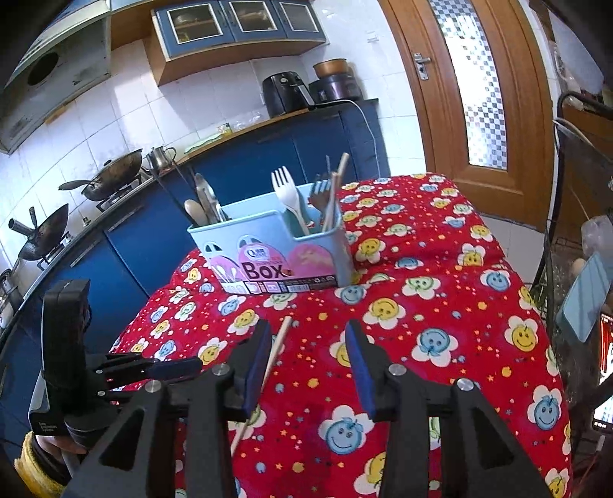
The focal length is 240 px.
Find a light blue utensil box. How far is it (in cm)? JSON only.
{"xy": [252, 253], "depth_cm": 26.3}
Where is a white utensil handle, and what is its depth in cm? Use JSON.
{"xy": [286, 324], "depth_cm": 23.9}
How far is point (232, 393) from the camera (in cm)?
7.1
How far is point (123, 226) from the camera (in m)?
0.599
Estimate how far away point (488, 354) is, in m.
0.139
